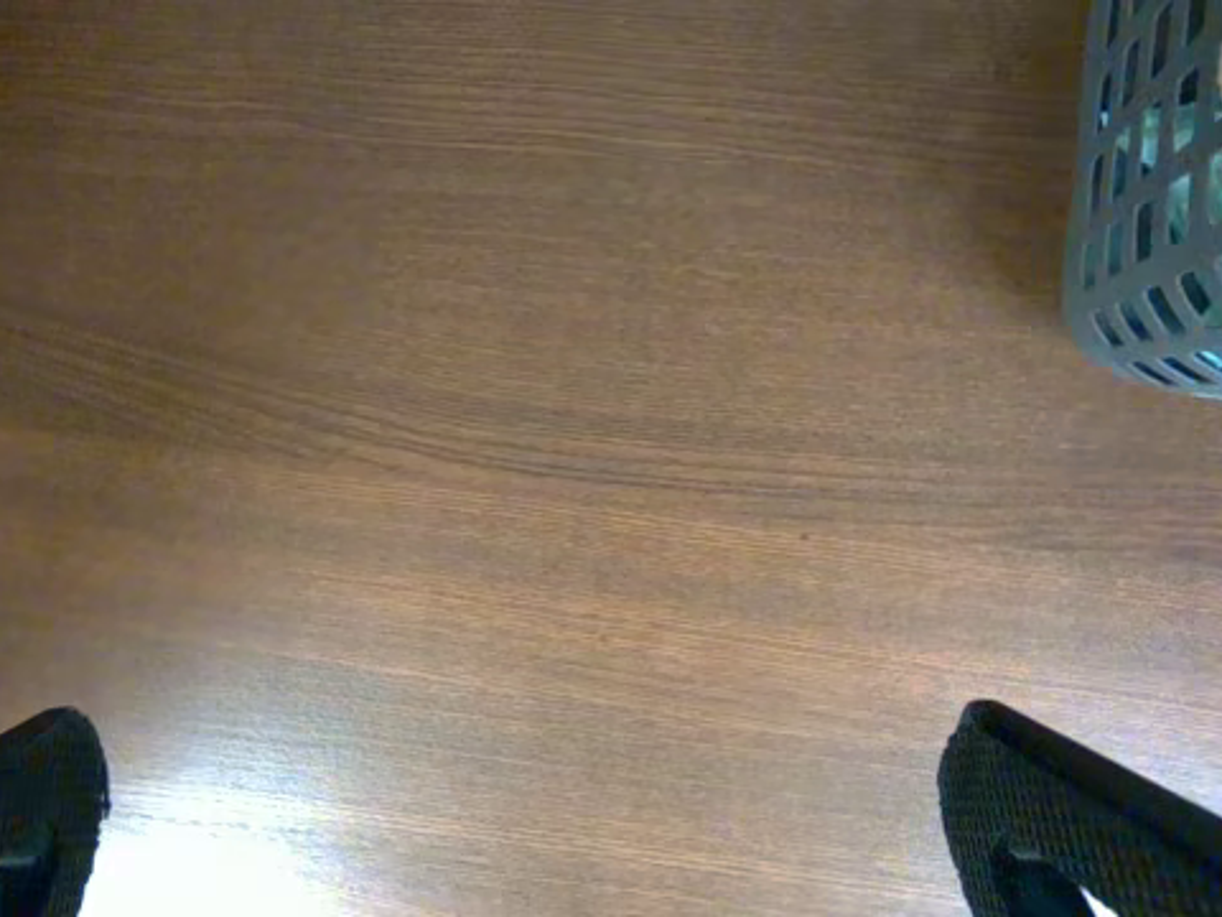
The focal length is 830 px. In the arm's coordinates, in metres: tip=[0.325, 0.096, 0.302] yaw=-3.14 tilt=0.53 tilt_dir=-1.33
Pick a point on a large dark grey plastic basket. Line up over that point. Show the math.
Large dark grey plastic basket: at (1213, 327)
Where the gripper would land: (629, 567)
Gap right in the image ~ 0.190 m
Gap up in the image ~ 0.090 m
Image right, in the arm's axes = (cos(yaw), sin(yaw)) = (cos(-3.14), sin(-3.14)) = (-1.000, -0.002)
Image up, in the arm's axes = (-sin(yaw), cos(yaw)) = (0.002, -1.000)
Move = gap right * image right + gap up * image up = 0.190 * (-1.000, -0.002) + 0.090 * (0.002, -1.000) = (-0.190, -0.090) m
New position = tip + move = (0.325, 0.096) + (-0.190, -0.090) = (0.135, 0.006) m
Length of the move = sqrt((-0.190)**2 + (-0.090)**2) = 0.210 m
Already lined up (within 0.02 m)? 0.210 >= 0.02, so no
